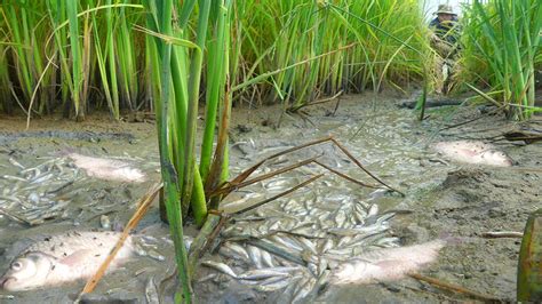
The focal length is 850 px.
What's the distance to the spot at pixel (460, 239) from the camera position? 185 centimeters.
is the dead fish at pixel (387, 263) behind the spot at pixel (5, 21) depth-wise No.
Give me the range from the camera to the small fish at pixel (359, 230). 195 centimeters.
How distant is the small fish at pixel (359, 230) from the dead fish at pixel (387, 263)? 20 centimeters.
